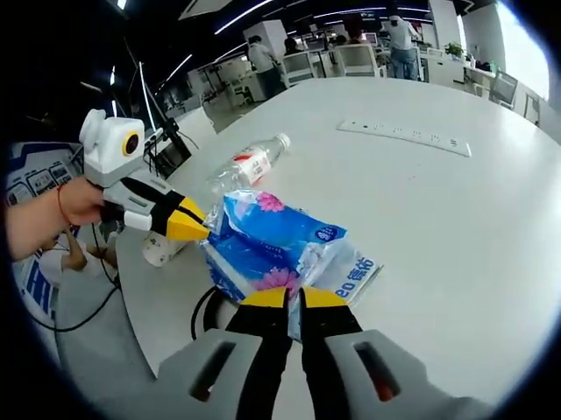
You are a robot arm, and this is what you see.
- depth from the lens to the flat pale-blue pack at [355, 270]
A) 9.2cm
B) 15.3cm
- B
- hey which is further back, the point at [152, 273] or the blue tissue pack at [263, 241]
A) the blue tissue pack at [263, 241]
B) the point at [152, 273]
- B
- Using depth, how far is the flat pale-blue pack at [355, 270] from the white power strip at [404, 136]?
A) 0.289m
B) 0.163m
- A
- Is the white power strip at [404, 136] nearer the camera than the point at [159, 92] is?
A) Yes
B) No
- A
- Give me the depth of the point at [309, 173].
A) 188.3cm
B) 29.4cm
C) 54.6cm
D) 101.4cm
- B
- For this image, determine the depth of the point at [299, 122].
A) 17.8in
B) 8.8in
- A
